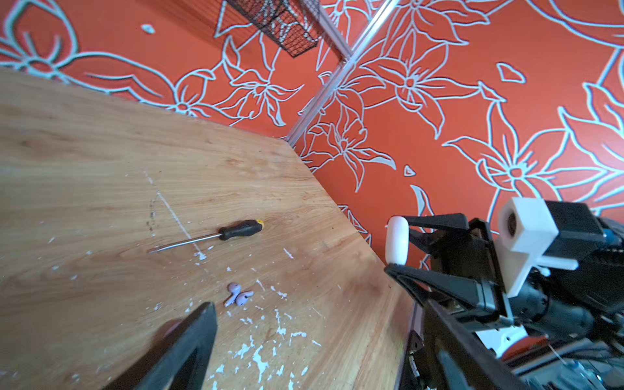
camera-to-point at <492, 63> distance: 25.3 inches
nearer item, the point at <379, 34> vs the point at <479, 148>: the point at <479, 148>
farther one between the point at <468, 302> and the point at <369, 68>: the point at <369, 68>
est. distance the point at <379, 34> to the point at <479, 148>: 20.0 inches
